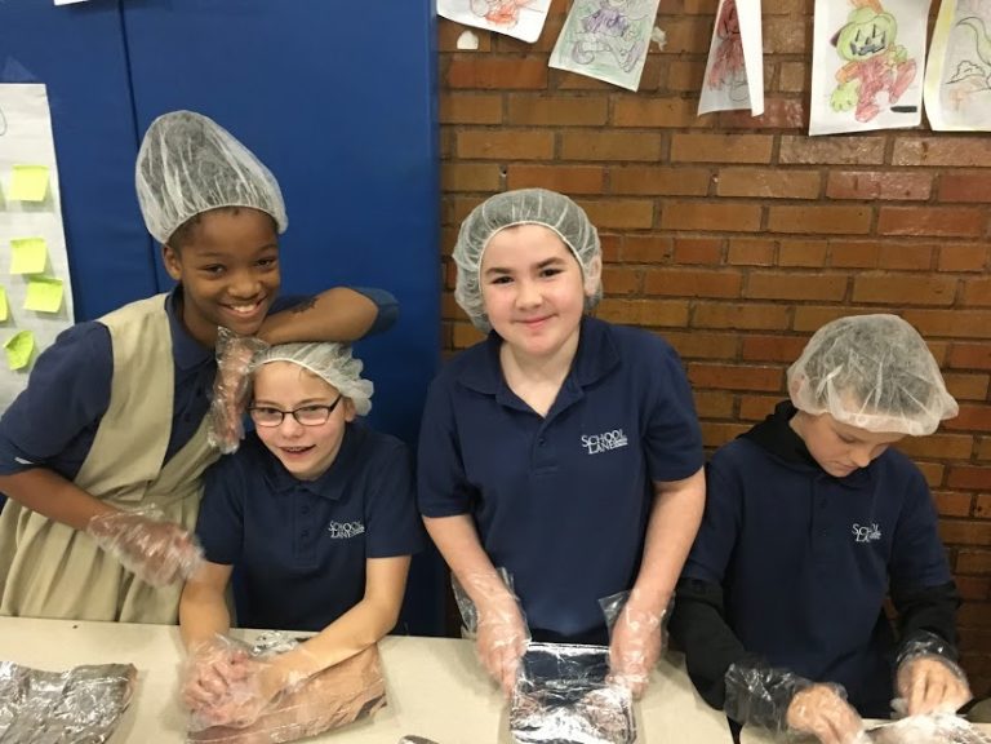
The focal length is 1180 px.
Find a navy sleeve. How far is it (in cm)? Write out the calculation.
Location: (671, 419)
Edges: (662, 341), (676, 479)
Apparent size = sqrt((676 - 662)^2 + (479 - 341)^2) = 139 px
True size: about 20.6 cm
Depth = focal length * true size / apparent size = 1180 * 20.6 / 139 = 174.9 cm
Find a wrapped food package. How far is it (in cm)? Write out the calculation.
Location: (311, 705)
Edges: (187, 739), (381, 677)
Apparent size = sqrt((381 - 187)^2 + (739 - 677)^2) = 204 px
True size: about 27.6 cm
Depth = focal length * true size / apparent size = 1180 * 27.6 / 204 = 159.6 cm
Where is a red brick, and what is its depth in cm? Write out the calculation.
Location: (768, 182)
Edges: (716, 181), (818, 185)
Apparent size = sqrt((818 - 716)^2 + (185 - 181)^2) = 102 px
True size: about 18.9 cm
Depth = focal length * true size / apparent size = 1180 * 18.9 / 102 = 218.6 cm
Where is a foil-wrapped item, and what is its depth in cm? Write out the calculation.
Location: (569, 698)
Edges: (518, 681), (632, 720)
Apparent size = sqrt((632 - 518)^2 + (720 - 681)^2) = 120 px
True size: about 16.5 cm
Depth = focal length * true size / apparent size = 1180 * 16.5 / 120 = 162.2 cm
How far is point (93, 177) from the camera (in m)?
2.07
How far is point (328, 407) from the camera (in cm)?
176.1
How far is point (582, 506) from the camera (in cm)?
173.6
